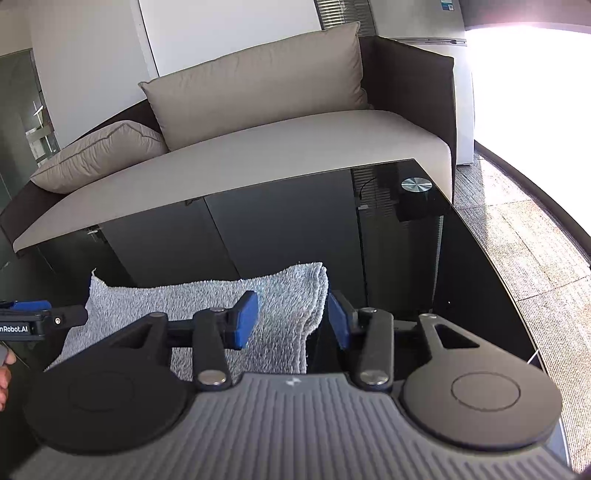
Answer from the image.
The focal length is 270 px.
Of the metal disc fitting at (x=416, y=184) and the towel at (x=207, y=295), the more remote from the camera is the metal disc fitting.
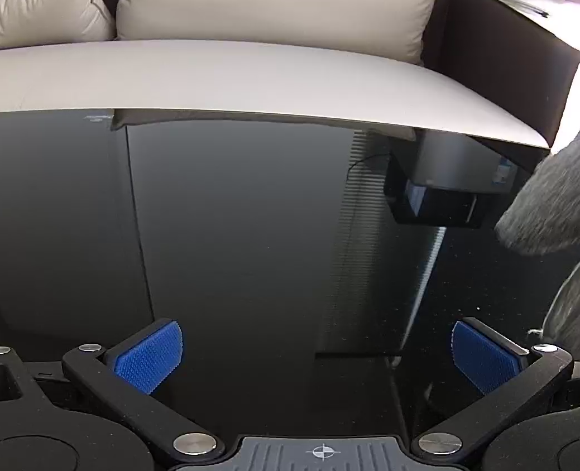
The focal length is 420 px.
Of the surface at (x=426, y=82) and the surface at (x=381, y=275), the more remote from the camera is the surface at (x=426, y=82).
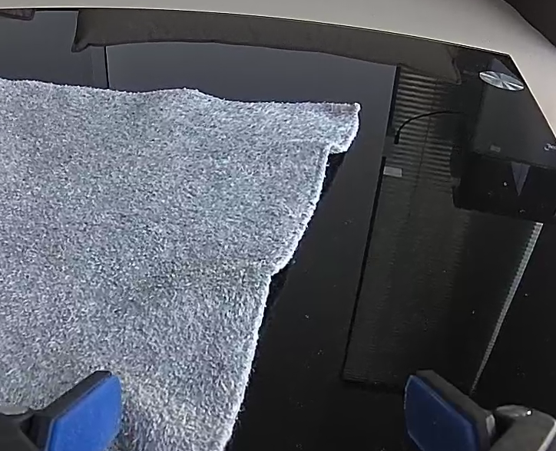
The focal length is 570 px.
Of the towel at (x=53, y=239) and the dark box at (x=508, y=185), the more remote from the camera is the dark box.
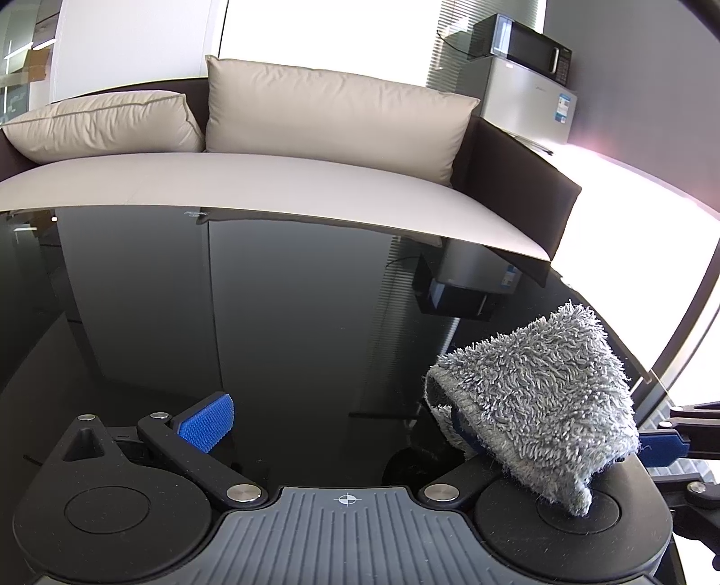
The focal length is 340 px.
Of the towel at (x=535, y=405) and the small fridge at (x=526, y=72), the more remote from the camera is the small fridge.
